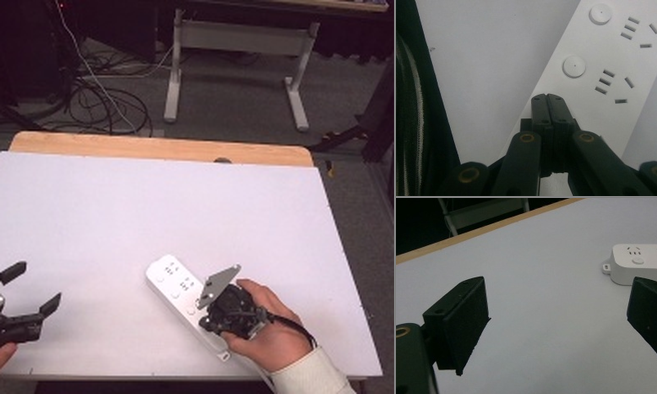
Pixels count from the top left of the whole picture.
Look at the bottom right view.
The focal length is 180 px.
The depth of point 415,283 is 35.5 cm.
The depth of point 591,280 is 27.9 cm.
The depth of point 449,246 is 45.9 cm.
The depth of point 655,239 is 34.0 cm.
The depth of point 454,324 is 7.5 cm.
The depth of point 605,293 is 25.3 cm.
